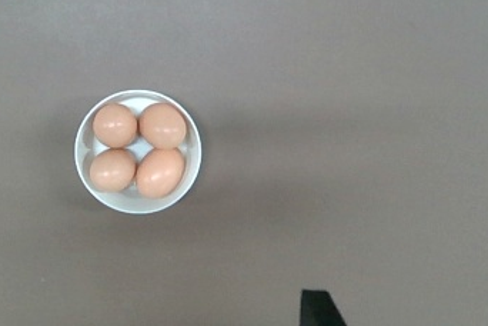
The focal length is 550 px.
- Width across the white bowl, please. Roughly is fine.
- ~12 cm
- distance camera the white bowl
Roughly is fine.
- ~54 cm
